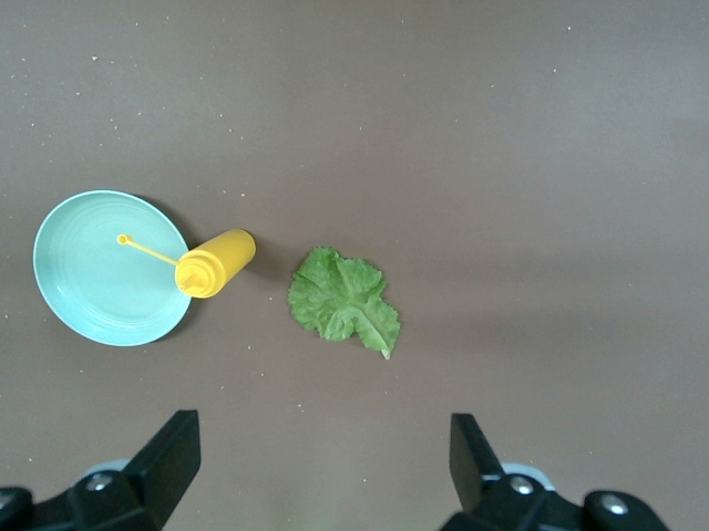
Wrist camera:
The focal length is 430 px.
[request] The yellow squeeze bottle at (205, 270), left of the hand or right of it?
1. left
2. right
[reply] 1.
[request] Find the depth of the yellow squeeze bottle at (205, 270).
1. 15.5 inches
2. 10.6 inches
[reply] 1.
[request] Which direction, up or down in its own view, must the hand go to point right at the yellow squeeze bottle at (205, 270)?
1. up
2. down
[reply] 1.
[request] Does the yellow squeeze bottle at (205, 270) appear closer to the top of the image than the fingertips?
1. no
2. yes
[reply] 2.
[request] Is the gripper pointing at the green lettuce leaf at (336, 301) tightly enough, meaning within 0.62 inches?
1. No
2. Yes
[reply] 1.
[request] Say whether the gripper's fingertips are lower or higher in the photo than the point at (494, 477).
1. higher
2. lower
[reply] 1.
